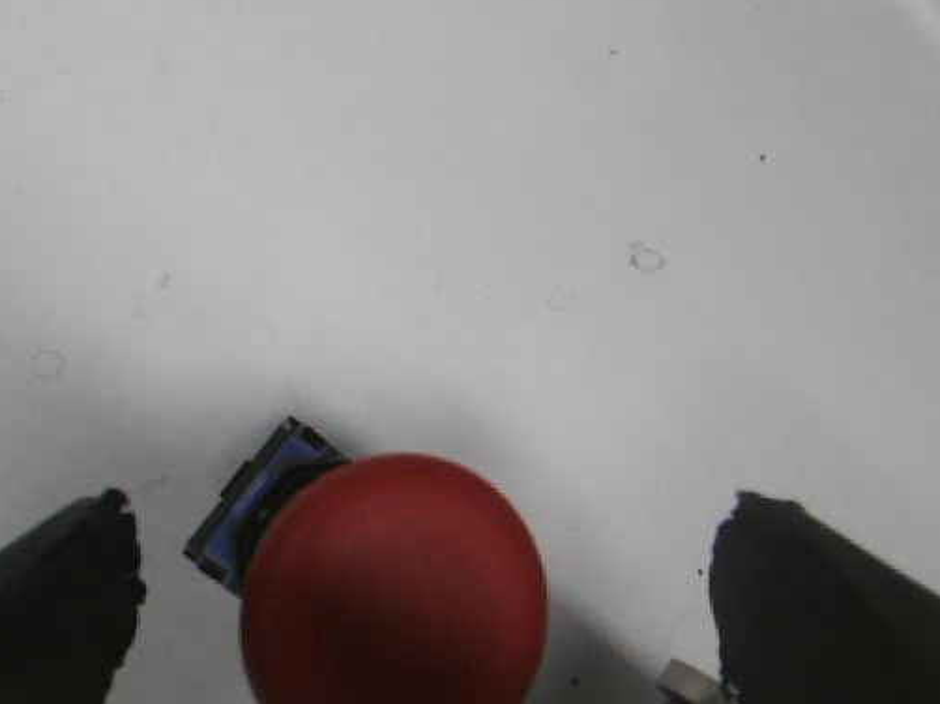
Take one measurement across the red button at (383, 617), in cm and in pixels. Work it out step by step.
True size ≈ 3.9 cm
Edges: (242, 617), (545, 617)
Size in pixels = 545 - 242 = 303 px
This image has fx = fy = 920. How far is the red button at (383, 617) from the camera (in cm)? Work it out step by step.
Distance = focal length × true size / size in pixels = 920 × 3.9 / 303 = 11.8 cm
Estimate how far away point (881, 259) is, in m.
0.236
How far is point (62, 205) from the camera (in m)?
0.176
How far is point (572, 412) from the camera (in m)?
0.206
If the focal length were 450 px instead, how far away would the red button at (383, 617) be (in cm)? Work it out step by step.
Distance = focal length × true size / size in pixels = 450 × 3.9 / 303 = 5.8 cm
